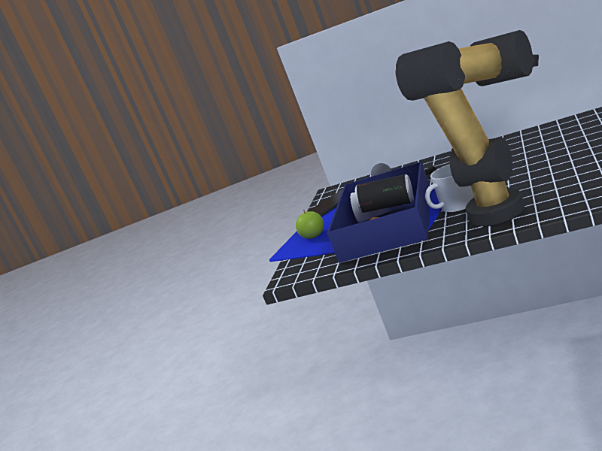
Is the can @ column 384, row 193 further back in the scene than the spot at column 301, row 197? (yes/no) No.
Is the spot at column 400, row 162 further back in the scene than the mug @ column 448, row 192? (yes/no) Yes.
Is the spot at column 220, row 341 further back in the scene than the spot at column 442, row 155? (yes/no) Yes.
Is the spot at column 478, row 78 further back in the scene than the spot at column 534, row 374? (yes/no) No.
